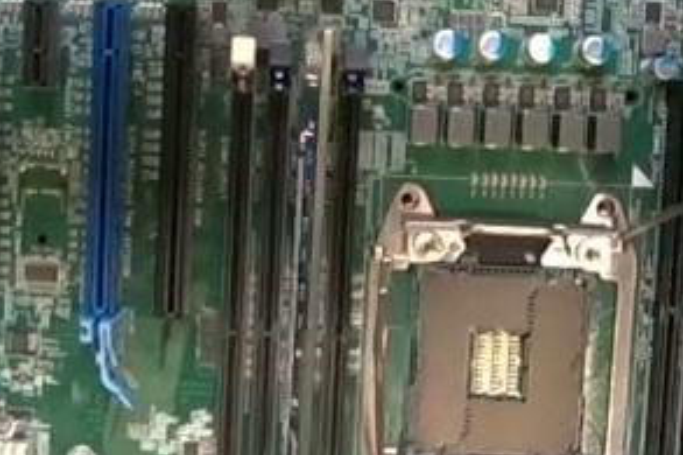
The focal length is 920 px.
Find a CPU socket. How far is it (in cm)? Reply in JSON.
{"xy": [497, 365], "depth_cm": 26.9}
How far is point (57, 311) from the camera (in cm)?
27.5
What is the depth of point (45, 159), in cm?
27.3
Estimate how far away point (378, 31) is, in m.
0.267
